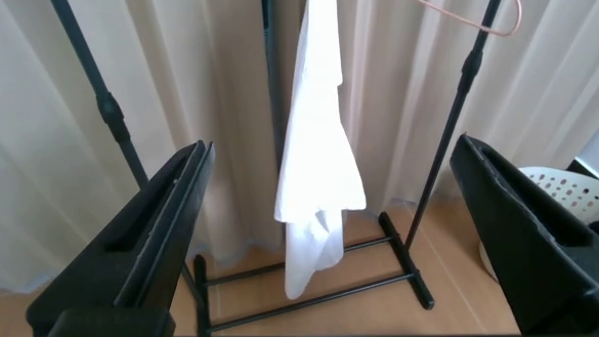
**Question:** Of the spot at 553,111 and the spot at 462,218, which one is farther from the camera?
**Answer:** spot at 462,218

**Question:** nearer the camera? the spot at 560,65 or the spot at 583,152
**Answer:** spot at 560,65

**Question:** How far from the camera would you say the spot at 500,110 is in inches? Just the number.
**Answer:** 40.7

